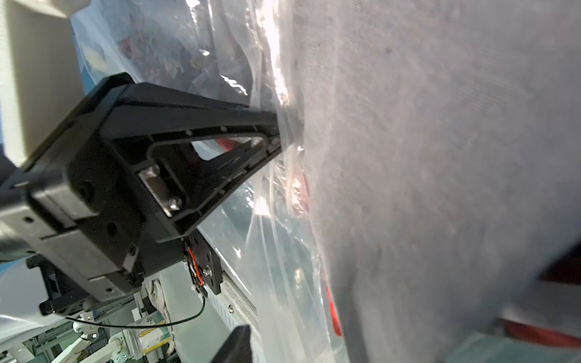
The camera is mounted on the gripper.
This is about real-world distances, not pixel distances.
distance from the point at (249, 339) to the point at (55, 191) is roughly 0.084 meters
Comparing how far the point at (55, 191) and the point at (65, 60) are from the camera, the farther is the point at (65, 60).
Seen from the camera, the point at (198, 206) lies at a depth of 0.161 meters.
